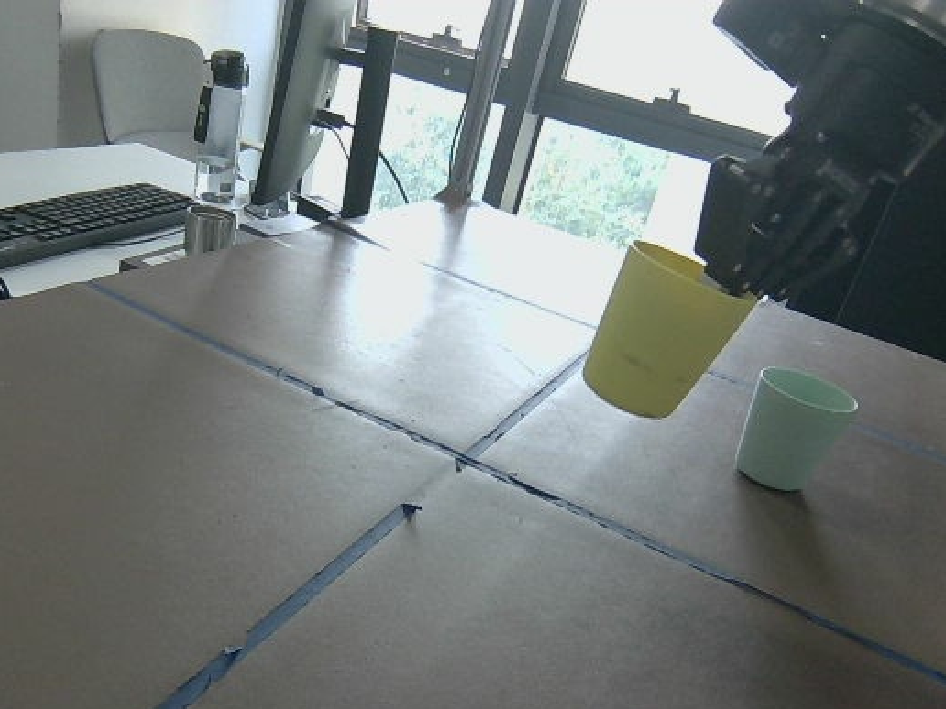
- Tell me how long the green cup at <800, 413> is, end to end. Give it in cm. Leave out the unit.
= 9.8
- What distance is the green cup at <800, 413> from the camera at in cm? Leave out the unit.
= 65.9
